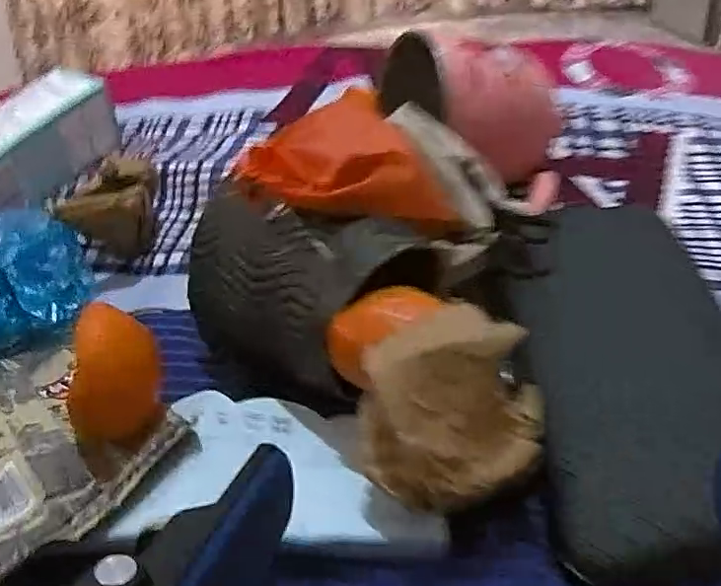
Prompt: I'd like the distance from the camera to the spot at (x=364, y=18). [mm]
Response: 2343 mm

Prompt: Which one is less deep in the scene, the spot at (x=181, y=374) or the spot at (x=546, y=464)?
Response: The spot at (x=546, y=464)

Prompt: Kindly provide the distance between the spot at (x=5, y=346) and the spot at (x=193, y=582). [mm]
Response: 179 mm

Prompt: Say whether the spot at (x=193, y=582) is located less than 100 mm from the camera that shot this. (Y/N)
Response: Y

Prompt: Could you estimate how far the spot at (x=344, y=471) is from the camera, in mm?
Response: 166 mm

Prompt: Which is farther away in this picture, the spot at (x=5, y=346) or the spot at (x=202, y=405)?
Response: The spot at (x=5, y=346)

